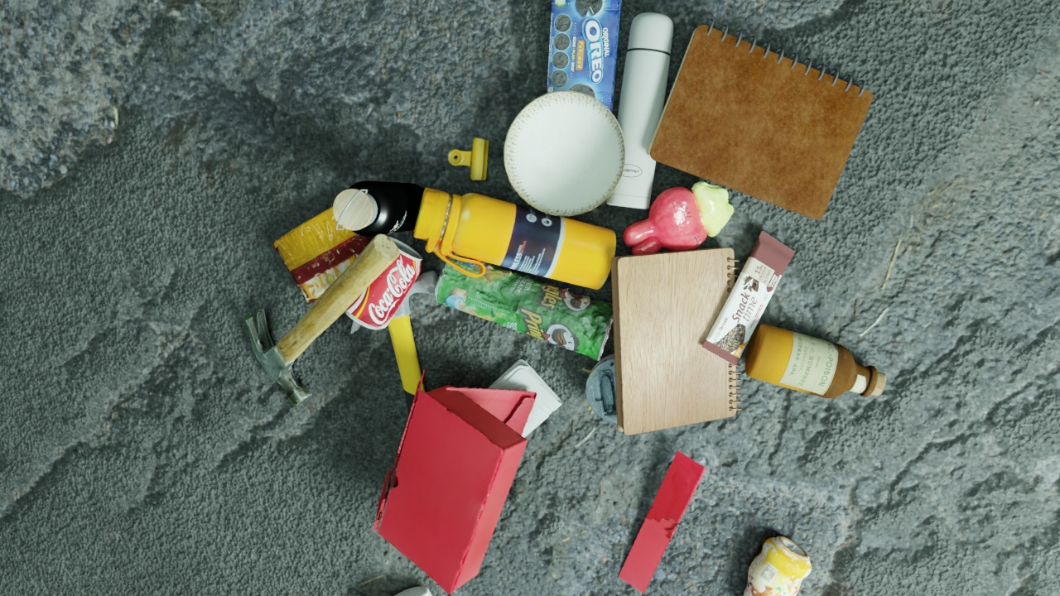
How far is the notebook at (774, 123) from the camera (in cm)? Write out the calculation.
Opposite edges: (672, 84), (849, 154)
Actual size across the view: about 22.1 cm
Size in the image = sqrt((849 - 672)^2 + (154 - 84)^2) = 190 px
Focal length: about 760 px
Depth = focal length * actual size / size in the image = 760 * 22.1 / 190 = 88.4 cm
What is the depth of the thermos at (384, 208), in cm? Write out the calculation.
Opposite edges: (333, 206), (419, 211)
Actual size across the view: about 9.9 cm
Size in the image = sqrt((419 - 333)^2 + (211 - 206)^2) = 86 px
Depth = focal length * actual size / size in the image = 760 * 9.9 / 86 = 87.5 cm
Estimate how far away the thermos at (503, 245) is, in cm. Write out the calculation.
Opposite edges: (418, 215), (611, 263)
Actual size across the view: about 23.6 cm
Size in the image = sqrt((611 - 418)^2 + (263 - 215)^2) = 199 px
Depth = focal length * actual size / size in the image = 760 * 23.6 / 199 = 90.1 cm
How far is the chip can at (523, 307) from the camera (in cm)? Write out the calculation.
Opposite edges: (439, 274), (609, 337)
Actual size across the view: about 22.5 cm
Size in the image = sqrt((609 - 439)^2 + (337 - 274)^2) = 181 px
Depth = focal length * actual size / size in the image = 760 * 22.5 / 181 = 94.5 cm
